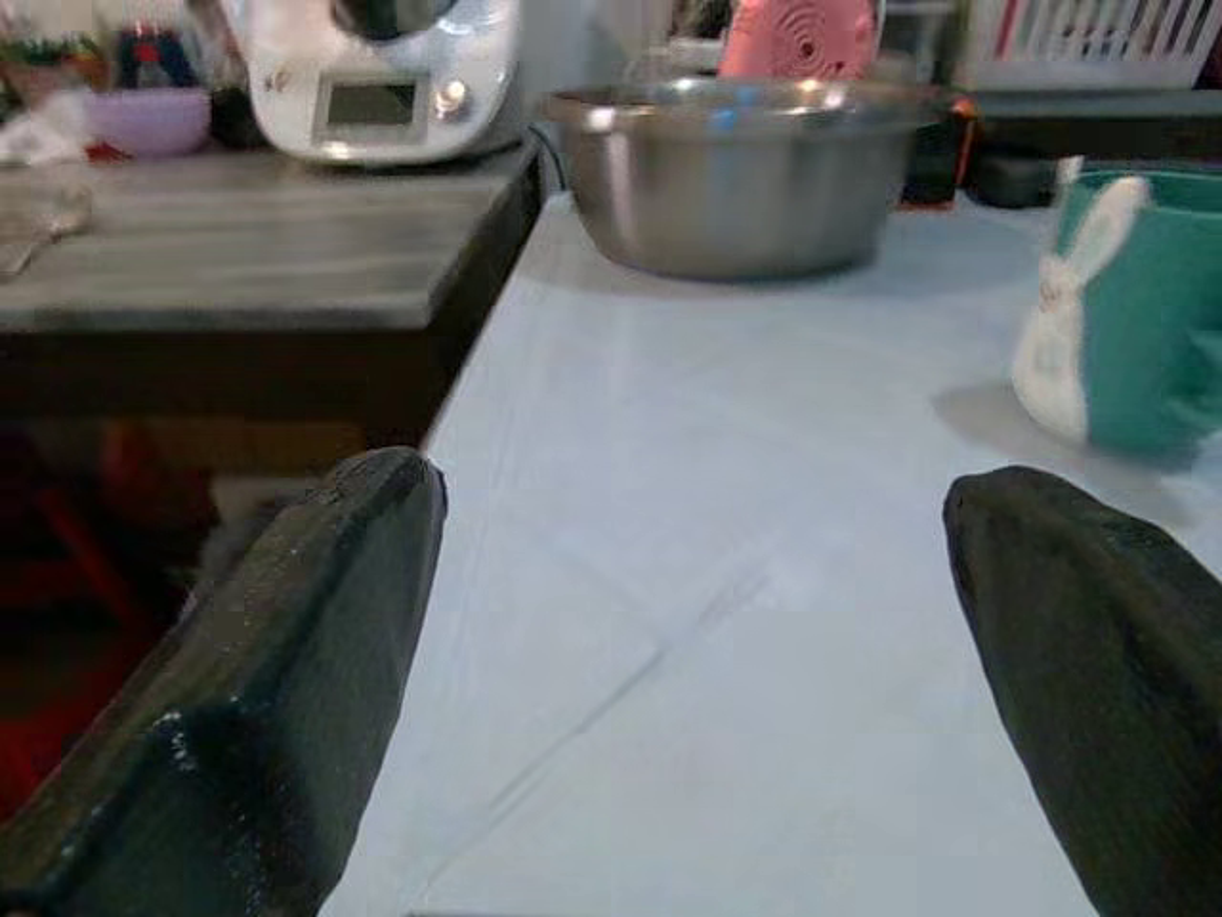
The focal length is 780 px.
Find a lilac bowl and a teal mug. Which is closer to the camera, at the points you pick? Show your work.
Lilac bowl: at (142, 123), depth ~ 91.2 cm
Teal mug: at (1117, 367), depth ~ 28.2 cm
Comparison: 28.2 < 91.2
Answer: teal mug
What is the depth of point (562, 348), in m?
0.424
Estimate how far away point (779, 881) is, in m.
0.167
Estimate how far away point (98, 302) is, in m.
0.498
